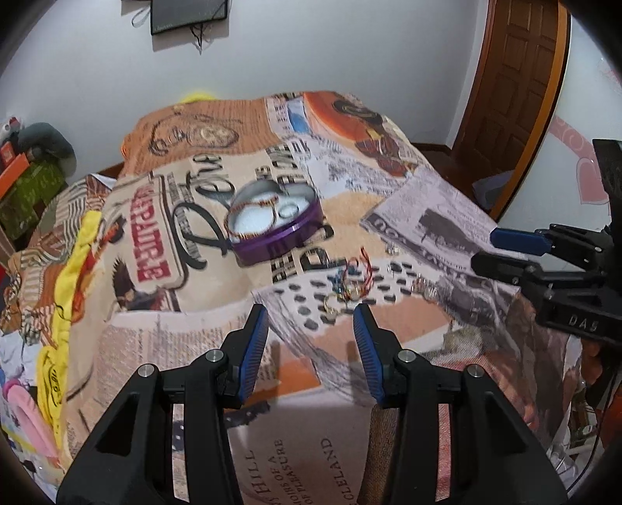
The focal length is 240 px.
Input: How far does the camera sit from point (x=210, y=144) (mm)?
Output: 468 millimeters
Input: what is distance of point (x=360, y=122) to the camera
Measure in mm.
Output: 599 millimeters
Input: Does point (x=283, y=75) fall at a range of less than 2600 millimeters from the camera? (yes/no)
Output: yes
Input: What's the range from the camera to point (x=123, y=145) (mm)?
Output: 433 millimeters
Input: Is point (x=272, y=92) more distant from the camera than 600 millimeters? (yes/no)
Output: yes
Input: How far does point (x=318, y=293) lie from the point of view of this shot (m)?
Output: 0.192 meters
